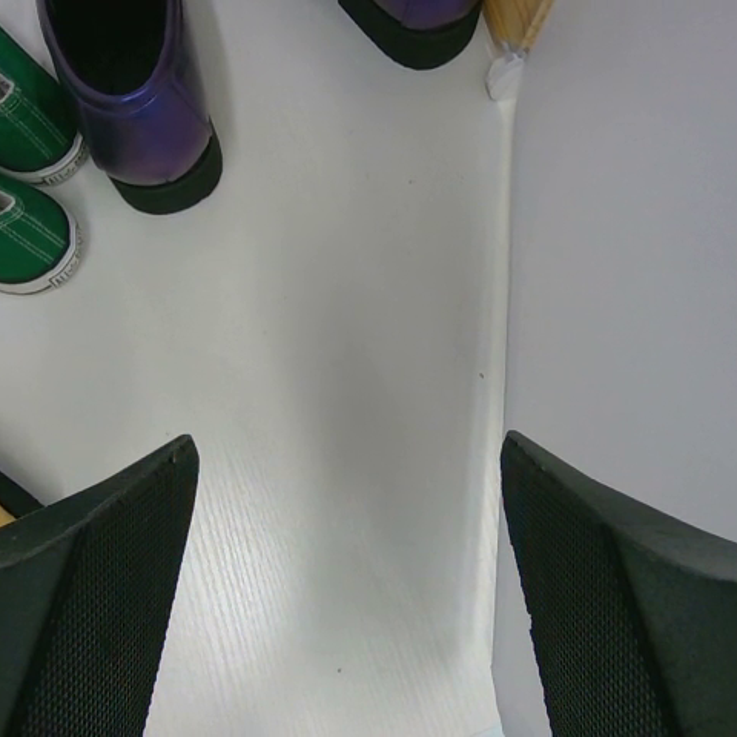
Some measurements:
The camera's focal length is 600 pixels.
- Which side edge of the image is the purple shoe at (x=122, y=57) not close to, right or left?
= right
- Say the purple shoe is blown leftward. Does it drift toward the edge or the middle of the image?
= the edge
